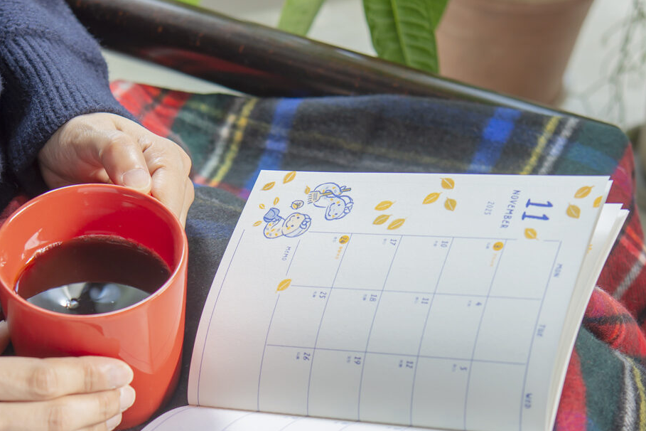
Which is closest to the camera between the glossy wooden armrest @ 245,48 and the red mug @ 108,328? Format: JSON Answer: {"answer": "red mug"}
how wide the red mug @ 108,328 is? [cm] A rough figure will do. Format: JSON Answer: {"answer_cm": 10}
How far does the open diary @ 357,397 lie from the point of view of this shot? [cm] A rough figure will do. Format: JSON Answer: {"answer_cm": 65}
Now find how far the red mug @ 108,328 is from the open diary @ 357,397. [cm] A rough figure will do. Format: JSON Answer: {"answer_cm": 13}
